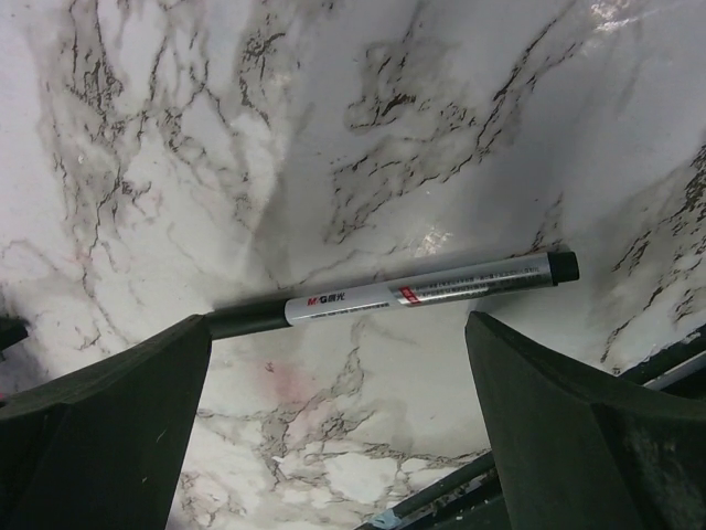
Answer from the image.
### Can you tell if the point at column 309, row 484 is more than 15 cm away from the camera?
yes

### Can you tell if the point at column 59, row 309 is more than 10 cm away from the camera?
yes

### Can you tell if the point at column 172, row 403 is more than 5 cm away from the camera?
yes

